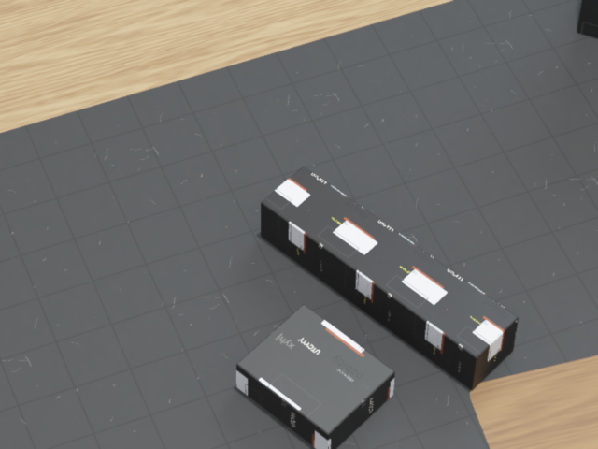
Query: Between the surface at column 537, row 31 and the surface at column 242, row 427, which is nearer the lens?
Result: surface at column 242, row 427
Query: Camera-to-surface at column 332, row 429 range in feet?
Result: 4.9
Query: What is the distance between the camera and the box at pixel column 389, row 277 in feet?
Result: 5.1
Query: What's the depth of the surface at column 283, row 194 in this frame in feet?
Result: 5.2
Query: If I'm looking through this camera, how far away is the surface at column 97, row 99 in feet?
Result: 8.6
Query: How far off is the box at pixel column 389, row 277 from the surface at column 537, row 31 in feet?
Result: 1.0
